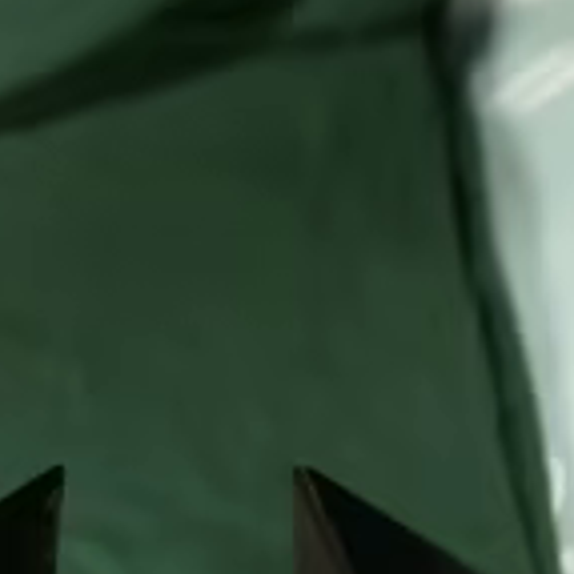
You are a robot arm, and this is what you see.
Prompt: From the camera, how far is the surface at column 323, row 158? Measure in metres.
Response: The camera is 0.258 m from the surface at column 323, row 158.

Prompt: From the camera's point of view, is the surface at column 154, row 315 or the surface at column 415, row 355 farther away?
Response: The surface at column 154, row 315.

Prompt: How far is it from the surface at column 258, row 226 over to the surface at column 238, row 134? Measure in metres.
Response: That's roughly 0.028 m.

